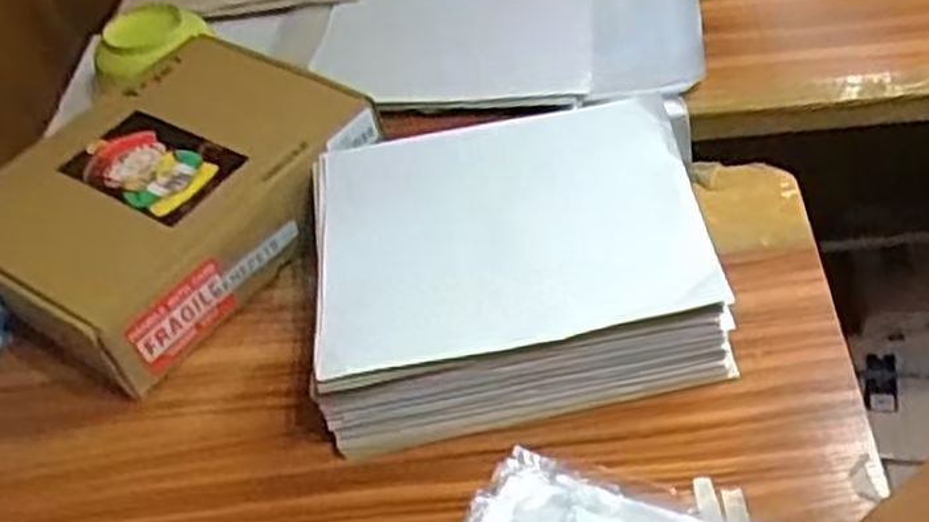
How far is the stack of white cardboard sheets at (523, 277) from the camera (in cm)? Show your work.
Opposite edges: (313, 366), (731, 287)
Actual span ≈ 29.3 cm
Span in pixels = √((731 − 313)² + (366 − 287)²) = 425 px
Focal length ≈ 970 px
Distance from the camera = focal length × actual span ÷ span in pixels = 970 × 29.3 ÷ 425 = 66.9 cm
